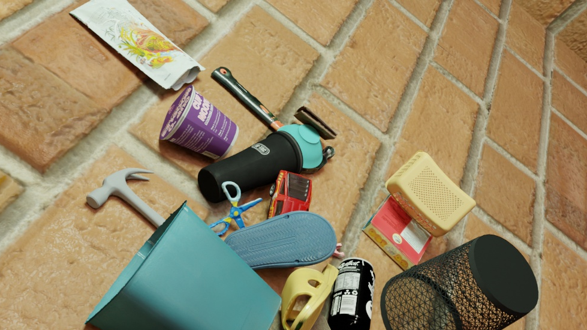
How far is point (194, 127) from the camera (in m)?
1.04
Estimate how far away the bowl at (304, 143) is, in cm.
122.4
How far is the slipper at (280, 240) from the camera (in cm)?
102.6
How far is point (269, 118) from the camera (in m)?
1.25
